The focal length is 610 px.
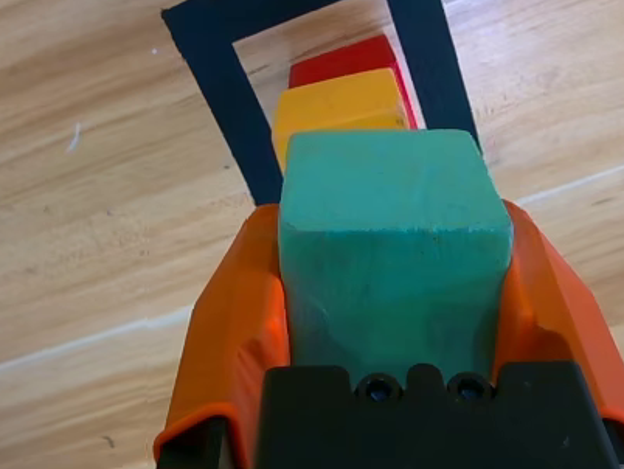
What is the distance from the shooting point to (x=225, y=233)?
0.283 meters

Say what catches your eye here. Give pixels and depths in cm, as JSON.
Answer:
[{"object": "yellow cube", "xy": [339, 101], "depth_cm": 18.4}, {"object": "red cube", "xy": [346, 59], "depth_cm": 22.5}, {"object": "green cube", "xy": [385, 239], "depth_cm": 10.8}]

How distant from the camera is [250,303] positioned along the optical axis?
108 millimetres

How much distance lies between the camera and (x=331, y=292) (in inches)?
4.47

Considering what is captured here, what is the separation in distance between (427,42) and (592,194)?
10.6 centimetres

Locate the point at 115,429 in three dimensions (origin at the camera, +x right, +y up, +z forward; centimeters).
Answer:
(-10.8, -10.7, 35.1)

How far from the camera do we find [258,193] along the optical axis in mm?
272

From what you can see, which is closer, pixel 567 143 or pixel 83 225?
pixel 567 143

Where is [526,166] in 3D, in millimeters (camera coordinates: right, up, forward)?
(95, 30, 263)

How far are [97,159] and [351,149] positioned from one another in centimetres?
17.0

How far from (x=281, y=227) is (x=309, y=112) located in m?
0.081

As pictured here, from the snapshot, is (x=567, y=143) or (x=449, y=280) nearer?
(x=449, y=280)

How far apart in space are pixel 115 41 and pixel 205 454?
0.194 meters

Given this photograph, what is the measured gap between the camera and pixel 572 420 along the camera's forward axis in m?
0.073

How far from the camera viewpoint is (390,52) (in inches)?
8.37

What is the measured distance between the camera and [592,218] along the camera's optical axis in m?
0.277

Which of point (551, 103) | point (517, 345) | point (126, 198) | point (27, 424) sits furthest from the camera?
point (27, 424)

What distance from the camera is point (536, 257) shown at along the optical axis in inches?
4.47
